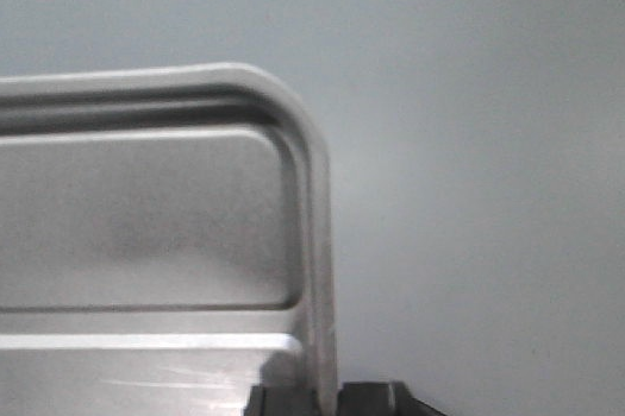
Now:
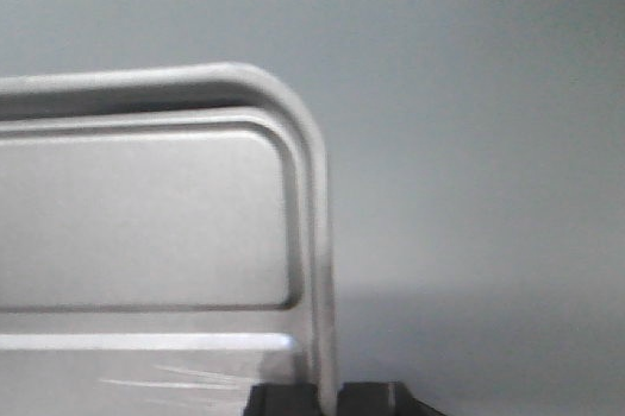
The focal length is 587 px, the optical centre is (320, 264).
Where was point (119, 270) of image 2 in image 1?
[123, 270]
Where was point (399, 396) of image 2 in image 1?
on the gripper
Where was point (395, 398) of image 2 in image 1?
on the gripper
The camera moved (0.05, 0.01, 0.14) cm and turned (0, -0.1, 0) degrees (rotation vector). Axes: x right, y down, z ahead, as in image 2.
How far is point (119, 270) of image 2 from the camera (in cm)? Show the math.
Match in image 1: (123, 270)
Lens distortion: small
Without the rotation = (123, 270) rotated by (0, 0.1, 0) degrees = (124, 270)
Disparity in x = 124 - 119 = 5 px, too small to triangulate
Depth: about 14.0 cm
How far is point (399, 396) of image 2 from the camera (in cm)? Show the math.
Match in image 1: it moves with the camera, so can't triangulate
Depth: about 10.6 cm
